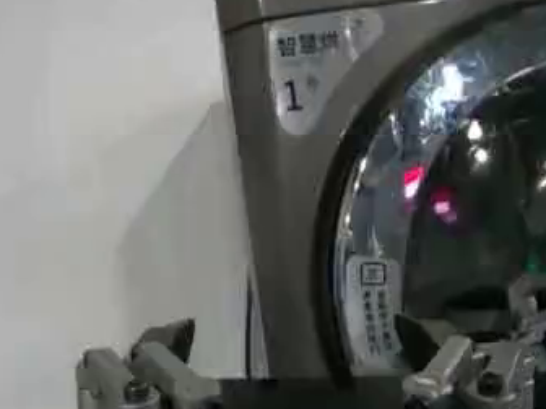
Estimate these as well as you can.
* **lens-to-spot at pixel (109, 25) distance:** 4.5 feet
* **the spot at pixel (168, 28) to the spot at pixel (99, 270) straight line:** 2.1 feet
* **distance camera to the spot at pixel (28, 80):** 4.4 feet
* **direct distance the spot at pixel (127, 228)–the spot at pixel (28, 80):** 1.5 feet
